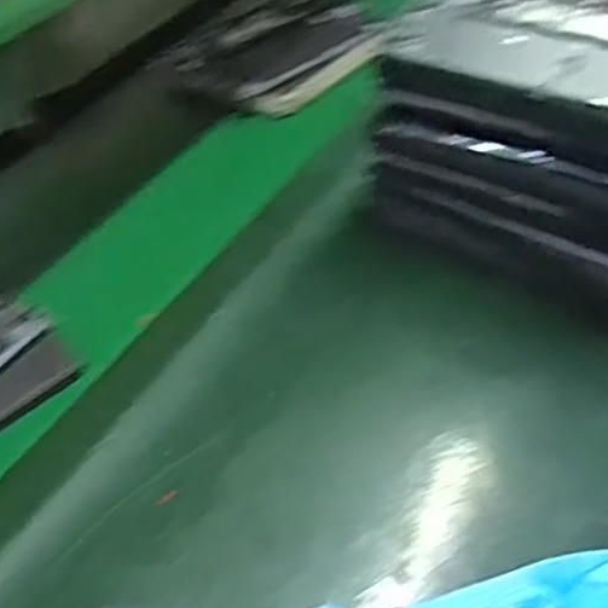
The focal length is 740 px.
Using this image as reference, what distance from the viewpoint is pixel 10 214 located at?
2.454 feet

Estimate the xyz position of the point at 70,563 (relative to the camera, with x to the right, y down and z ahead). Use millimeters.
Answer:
(-150, 167, 458)

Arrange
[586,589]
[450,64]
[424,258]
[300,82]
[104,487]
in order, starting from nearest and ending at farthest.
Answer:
[586,589]
[104,487]
[450,64]
[424,258]
[300,82]

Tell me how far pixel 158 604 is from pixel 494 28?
20.46 inches

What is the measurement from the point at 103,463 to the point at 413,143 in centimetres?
36.5

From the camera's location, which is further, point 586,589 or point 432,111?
point 432,111

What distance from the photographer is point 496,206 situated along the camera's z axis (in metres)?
0.64

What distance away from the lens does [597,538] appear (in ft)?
1.60

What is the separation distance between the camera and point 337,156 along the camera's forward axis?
0.77 m

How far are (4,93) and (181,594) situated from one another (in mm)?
1364

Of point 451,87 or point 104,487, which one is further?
point 451,87

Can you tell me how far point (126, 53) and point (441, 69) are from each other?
1.551ft

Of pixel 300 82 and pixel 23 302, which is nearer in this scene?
pixel 23 302

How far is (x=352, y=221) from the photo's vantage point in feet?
2.30

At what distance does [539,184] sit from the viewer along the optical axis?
2.005 ft

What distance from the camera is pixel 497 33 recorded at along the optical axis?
0.64 metres

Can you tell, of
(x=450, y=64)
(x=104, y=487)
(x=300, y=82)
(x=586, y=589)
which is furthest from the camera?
(x=300, y=82)

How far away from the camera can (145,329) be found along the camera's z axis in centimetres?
60.9

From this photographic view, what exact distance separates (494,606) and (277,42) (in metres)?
0.89

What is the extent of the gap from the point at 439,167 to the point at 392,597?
0.35m

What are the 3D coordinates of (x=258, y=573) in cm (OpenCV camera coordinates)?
(-3.1, 18.1, 48.4)

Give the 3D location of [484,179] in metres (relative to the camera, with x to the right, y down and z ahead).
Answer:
(0.146, -0.100, 0.633)

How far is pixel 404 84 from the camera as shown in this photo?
0.61 meters
